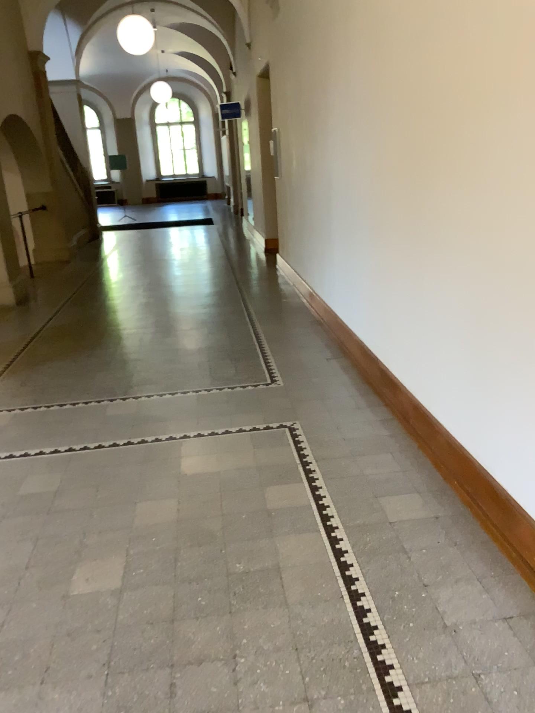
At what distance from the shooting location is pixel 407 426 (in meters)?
3.35

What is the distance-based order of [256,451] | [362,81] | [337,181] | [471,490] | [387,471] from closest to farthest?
[471,490] → [387,471] → [256,451] → [362,81] → [337,181]

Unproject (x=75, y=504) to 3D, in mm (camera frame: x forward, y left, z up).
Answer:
(2836, 906, -737)

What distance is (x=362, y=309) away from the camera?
4.28 meters

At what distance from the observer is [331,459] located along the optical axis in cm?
311

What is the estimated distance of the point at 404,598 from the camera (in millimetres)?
2098

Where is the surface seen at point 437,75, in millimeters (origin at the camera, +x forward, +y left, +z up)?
(2607, -746, 1192)

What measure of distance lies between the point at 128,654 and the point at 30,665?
0.31 metres

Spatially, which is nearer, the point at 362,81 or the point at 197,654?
the point at 197,654

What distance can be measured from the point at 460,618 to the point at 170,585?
3.41ft

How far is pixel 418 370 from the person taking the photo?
3238mm

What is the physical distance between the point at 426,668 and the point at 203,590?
0.82 metres

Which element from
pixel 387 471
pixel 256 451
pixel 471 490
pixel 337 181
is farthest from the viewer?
pixel 337 181

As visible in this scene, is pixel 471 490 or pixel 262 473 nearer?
pixel 471 490

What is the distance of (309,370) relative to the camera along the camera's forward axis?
4.41 m

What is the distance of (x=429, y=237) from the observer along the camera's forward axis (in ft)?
9.50

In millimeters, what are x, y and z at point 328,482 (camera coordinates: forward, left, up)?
(2889, -302, -643)

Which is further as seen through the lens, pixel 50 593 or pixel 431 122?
pixel 431 122

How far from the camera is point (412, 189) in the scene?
3066 millimetres

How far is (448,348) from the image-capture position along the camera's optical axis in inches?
110

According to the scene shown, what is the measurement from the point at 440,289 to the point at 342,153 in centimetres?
195

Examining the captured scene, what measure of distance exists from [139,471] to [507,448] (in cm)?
180

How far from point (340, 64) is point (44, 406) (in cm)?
314
